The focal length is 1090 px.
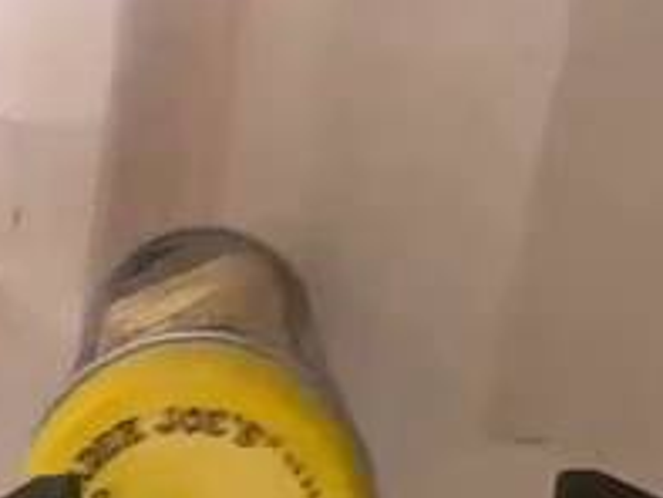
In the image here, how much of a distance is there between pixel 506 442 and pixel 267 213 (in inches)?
3.07

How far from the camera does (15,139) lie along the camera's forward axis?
9.13 inches

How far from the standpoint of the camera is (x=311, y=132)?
9.42 inches

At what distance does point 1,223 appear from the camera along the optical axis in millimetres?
235

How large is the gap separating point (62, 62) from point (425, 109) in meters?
0.078

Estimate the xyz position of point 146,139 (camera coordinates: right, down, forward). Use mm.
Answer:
(-40, -23, 235)

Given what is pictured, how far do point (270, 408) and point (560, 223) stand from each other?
128 mm

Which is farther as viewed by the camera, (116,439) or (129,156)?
(129,156)

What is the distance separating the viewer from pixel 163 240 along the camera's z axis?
0.239 metres

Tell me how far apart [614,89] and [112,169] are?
109mm

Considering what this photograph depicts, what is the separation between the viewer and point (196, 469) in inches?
5.45

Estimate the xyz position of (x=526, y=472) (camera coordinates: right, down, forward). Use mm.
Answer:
(45, 53, 260)

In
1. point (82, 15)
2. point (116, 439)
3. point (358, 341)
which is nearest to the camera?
point (116, 439)

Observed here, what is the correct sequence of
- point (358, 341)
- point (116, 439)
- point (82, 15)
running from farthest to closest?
point (358, 341)
point (82, 15)
point (116, 439)

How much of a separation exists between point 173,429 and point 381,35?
124 millimetres

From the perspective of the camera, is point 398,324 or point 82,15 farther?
point 398,324

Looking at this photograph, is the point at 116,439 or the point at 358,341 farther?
the point at 358,341

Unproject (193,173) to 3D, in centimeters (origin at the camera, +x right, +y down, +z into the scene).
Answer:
(-3.1, -1.6, 23.8)

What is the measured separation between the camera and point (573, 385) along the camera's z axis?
0.257 m

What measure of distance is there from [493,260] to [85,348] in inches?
3.67

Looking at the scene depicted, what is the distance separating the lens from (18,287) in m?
0.238

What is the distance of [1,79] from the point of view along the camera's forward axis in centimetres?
22.9

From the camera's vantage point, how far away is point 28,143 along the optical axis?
23.2 cm
